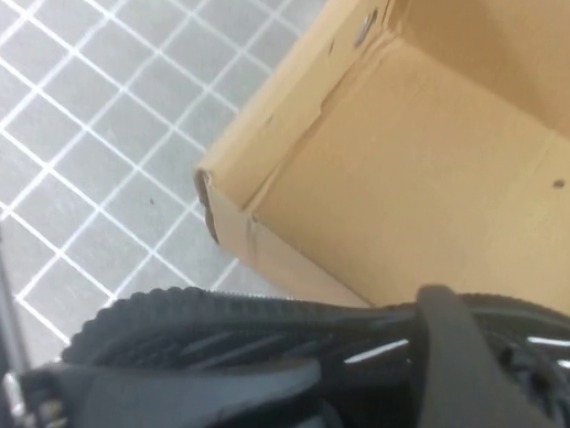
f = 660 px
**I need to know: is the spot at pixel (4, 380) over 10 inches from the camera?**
No

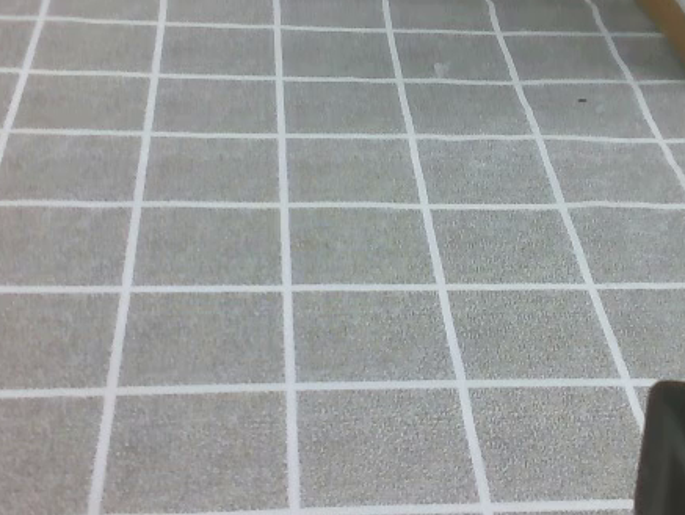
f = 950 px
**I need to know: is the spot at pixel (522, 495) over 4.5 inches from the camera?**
Yes

